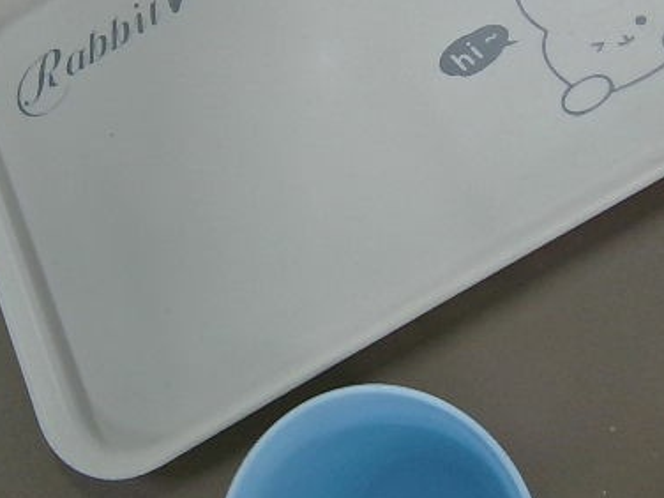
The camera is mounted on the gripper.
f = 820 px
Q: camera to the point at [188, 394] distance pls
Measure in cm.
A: 30.2 cm.
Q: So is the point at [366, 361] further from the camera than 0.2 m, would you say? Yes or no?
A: yes
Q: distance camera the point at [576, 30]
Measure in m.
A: I'd say 0.297 m.
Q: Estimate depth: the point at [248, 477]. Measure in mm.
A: Estimated at 205 mm.
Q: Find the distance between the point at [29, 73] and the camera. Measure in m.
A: Close to 0.359 m.
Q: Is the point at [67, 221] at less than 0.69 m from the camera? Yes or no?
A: yes
